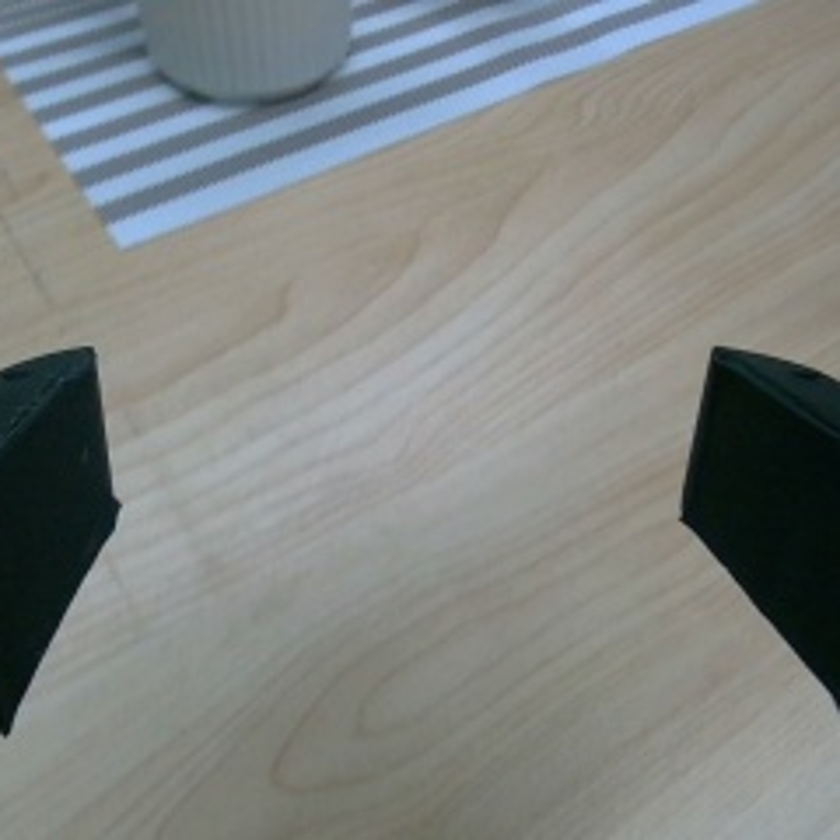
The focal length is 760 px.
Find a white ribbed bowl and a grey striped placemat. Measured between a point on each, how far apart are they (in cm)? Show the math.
White ribbed bowl: pixel (246, 50), depth ≈ 28.2 cm
Grey striped placemat: pixel (169, 159), depth ≈ 28.6 cm
Gap in the image plane ≈ 4.9 cm
Depth gap = 28.6 - 28.2 = 0.4 cm
Straight-line distance = √(gap in the image plane² + depth gap²) = √(4.9² + 0.4²) = 4.9 cm
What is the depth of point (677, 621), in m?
0.19
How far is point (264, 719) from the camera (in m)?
0.17
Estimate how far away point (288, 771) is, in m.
0.17
